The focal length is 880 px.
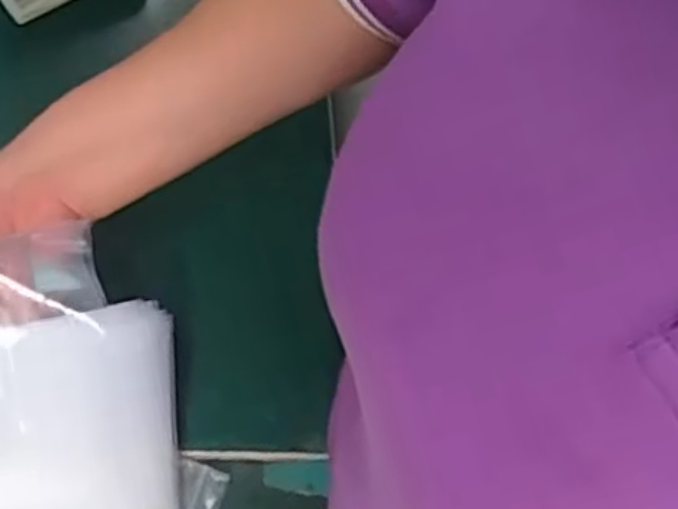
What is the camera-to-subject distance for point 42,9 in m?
0.625

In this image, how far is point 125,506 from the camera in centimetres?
46.3

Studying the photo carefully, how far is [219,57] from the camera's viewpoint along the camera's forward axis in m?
0.398

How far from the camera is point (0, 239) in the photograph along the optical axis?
15.46 inches

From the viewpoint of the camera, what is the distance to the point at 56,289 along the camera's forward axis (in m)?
0.406

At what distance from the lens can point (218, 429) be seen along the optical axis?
0.509 metres

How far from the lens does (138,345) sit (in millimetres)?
426

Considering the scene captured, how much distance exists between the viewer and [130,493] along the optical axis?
0.461 m

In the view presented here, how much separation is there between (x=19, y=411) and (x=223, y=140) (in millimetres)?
167

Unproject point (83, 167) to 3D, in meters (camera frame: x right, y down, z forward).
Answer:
(-0.120, -0.040, 0.400)

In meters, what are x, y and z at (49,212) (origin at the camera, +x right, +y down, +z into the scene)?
(-0.136, -0.019, 0.399)

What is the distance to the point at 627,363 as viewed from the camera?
21.7cm

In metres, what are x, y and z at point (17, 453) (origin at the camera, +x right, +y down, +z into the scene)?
(-0.161, 0.101, 0.433)
